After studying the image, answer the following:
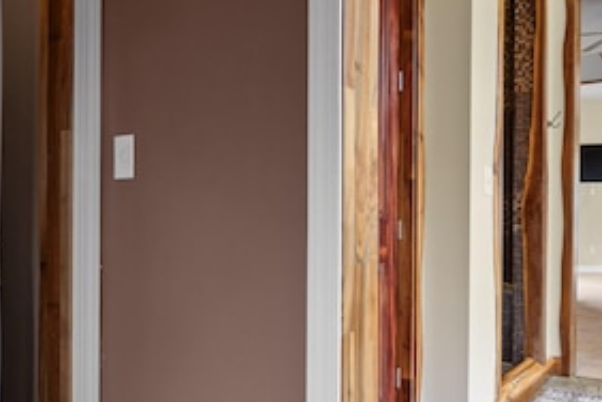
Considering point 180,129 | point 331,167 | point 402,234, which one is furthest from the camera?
point 402,234

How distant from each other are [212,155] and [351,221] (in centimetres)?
40

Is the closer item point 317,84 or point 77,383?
point 317,84

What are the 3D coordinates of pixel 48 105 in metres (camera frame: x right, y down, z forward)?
(-0.71, -0.26, 1.66)

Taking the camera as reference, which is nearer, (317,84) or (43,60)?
(317,84)

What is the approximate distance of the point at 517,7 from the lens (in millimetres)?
3316

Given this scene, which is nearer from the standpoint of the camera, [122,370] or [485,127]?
[122,370]

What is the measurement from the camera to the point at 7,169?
202cm

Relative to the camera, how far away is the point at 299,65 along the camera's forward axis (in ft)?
4.20

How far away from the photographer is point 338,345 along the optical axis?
47.9 inches

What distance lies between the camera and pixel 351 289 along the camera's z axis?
1.24 metres

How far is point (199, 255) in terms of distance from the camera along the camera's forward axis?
56.3 inches

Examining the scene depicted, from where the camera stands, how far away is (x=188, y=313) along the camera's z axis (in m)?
1.45

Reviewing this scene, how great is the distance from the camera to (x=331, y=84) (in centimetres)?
123

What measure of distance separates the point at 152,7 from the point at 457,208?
1445mm

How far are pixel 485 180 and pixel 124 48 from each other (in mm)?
1619

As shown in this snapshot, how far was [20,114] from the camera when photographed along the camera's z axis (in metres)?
2.00

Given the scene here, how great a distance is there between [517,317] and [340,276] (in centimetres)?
245

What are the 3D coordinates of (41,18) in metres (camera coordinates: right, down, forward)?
(-0.73, -0.51, 1.66)

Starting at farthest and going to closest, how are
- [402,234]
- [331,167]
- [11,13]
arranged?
1. [402,234]
2. [11,13]
3. [331,167]

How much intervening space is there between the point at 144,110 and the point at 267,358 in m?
0.72

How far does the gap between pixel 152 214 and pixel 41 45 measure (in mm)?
603

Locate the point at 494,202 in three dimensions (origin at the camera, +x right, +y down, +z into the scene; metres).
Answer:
(0.87, 0.01, 2.66)
